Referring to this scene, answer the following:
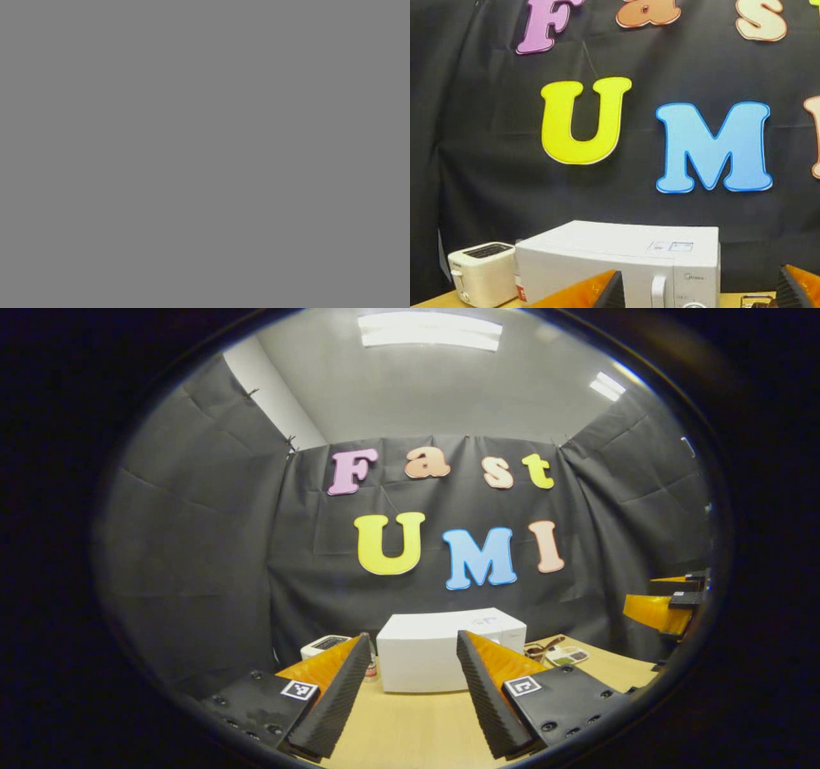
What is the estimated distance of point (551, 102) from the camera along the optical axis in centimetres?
104.4

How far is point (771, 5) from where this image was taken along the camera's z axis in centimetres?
85.5

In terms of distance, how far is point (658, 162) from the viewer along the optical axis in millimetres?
917

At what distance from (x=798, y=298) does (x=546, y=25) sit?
4.071 feet

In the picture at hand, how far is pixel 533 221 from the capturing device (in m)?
1.025

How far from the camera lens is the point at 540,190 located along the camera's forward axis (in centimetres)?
102.7

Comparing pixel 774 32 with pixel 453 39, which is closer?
pixel 774 32

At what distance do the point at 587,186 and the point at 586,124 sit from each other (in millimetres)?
225

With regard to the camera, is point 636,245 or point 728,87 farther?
point 728,87

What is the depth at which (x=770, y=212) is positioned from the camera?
2.611 feet

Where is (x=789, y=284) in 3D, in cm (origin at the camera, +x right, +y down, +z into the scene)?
(7.8, 7.3, 11.5)

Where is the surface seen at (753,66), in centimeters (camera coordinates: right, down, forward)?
(43.0, -32.3, 85.5)

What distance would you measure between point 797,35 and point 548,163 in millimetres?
981

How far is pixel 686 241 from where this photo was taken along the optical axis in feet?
2.092

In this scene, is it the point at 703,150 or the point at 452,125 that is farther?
the point at 452,125

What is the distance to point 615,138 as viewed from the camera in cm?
95.6

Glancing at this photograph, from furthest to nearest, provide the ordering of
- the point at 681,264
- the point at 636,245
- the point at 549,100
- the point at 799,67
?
1. the point at 549,100
2. the point at 799,67
3. the point at 636,245
4. the point at 681,264

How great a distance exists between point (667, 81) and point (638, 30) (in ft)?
0.823

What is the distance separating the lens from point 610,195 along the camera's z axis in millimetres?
953

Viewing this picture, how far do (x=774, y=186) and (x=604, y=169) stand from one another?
1.736 ft

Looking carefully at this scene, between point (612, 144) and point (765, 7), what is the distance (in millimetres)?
760

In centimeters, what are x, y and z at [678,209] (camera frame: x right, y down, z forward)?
(18.6, 18.9, 88.6)

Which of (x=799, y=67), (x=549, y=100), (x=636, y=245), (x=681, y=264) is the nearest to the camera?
(x=681, y=264)
